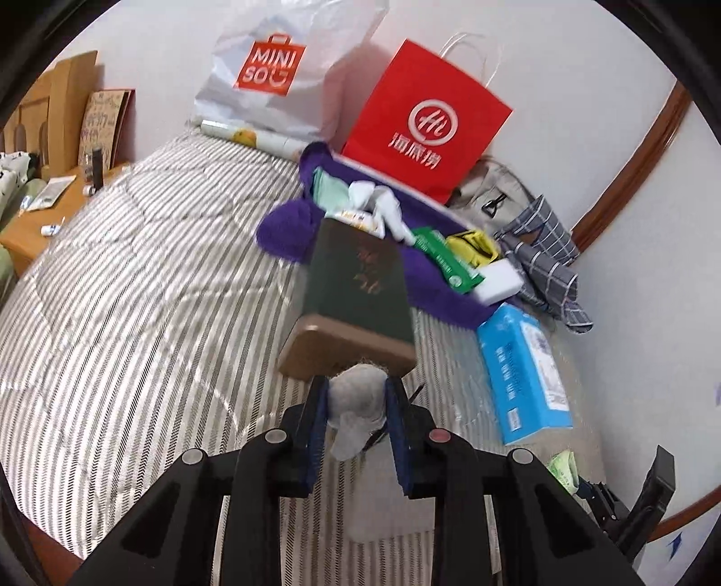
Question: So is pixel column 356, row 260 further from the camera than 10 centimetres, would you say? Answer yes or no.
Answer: yes

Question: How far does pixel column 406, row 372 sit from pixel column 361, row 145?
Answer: Looks like 41.7 centimetres.

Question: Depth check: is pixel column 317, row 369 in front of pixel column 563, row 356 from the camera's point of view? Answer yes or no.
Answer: yes

